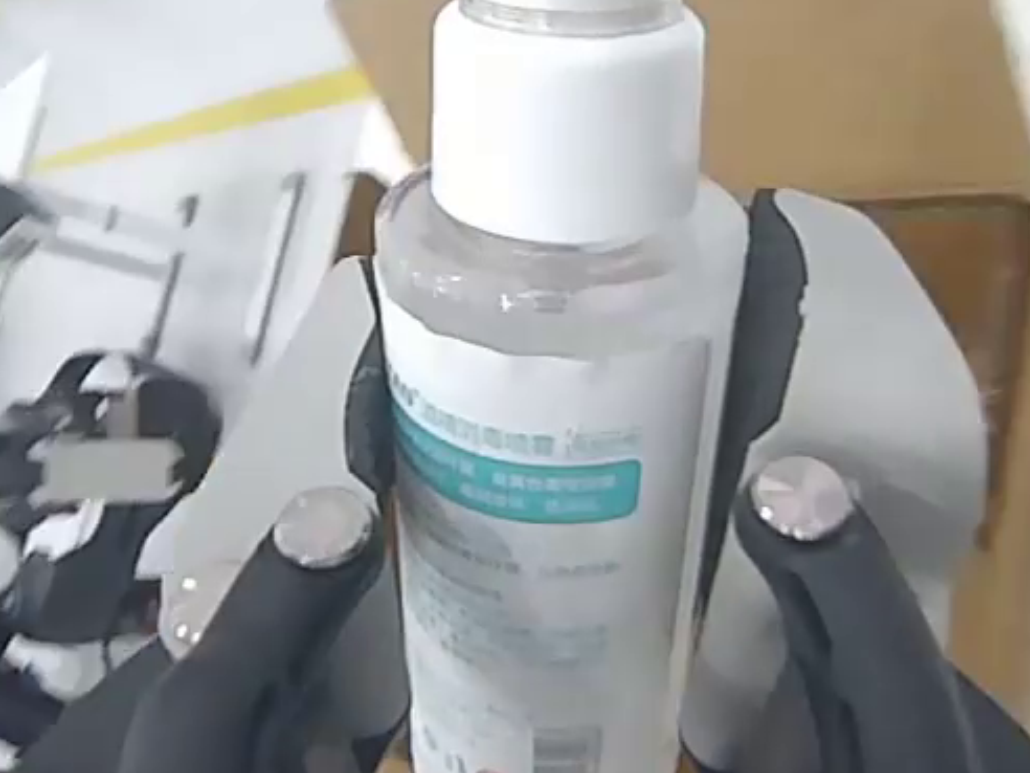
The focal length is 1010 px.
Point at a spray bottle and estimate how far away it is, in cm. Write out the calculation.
Position in the image: (557, 264)
Edges: (375, 276), (740, 276)
Size in pixels = 740 - 375 = 365 px
Real size ~ 3.7 cm
Distance from the camera = focal length * real size / size in pixels = 1010 * 3.7 / 365 = 10.2 cm
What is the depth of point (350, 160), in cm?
229.6
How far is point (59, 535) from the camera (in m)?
2.107
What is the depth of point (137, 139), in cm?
347.8
